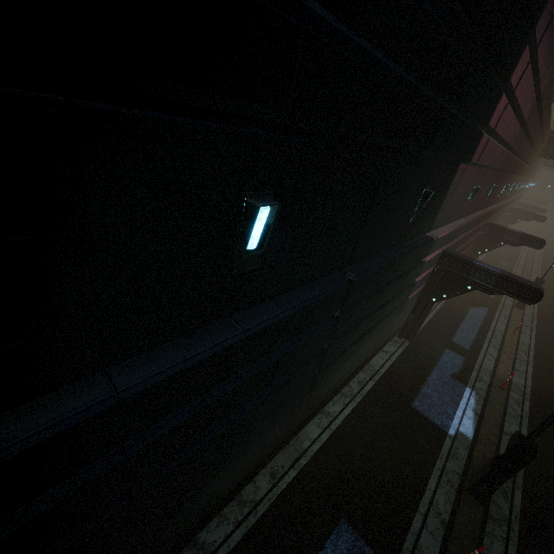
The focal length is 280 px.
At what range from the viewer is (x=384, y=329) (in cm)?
1198

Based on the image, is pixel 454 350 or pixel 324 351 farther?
pixel 454 350

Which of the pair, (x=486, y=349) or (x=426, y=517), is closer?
(x=426, y=517)

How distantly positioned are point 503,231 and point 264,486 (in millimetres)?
22437

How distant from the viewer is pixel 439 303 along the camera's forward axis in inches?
724

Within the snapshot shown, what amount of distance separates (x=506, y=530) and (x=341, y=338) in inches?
280

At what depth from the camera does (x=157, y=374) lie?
9.05 ft

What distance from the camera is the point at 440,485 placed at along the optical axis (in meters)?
8.22

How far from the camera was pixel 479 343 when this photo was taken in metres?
15.2

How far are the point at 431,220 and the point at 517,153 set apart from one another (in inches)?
426

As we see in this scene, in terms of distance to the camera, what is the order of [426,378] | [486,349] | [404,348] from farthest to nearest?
[486,349], [404,348], [426,378]

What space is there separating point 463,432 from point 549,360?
9.69 meters

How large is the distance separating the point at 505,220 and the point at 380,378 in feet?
110

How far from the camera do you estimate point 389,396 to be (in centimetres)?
1072

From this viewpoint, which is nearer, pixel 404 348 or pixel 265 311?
pixel 265 311

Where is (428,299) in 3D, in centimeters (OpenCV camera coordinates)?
(708, 103, 1291)

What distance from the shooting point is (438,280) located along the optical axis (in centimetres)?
1226

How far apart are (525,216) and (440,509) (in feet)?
121

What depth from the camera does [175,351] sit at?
3.00 m

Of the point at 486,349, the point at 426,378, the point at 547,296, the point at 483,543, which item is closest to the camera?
the point at 483,543

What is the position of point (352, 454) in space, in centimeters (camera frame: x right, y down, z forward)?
(232, 543, 850)

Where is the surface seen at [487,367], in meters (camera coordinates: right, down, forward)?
(10.29, 4.42, 13.52)

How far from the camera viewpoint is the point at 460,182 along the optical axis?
29.6 feet
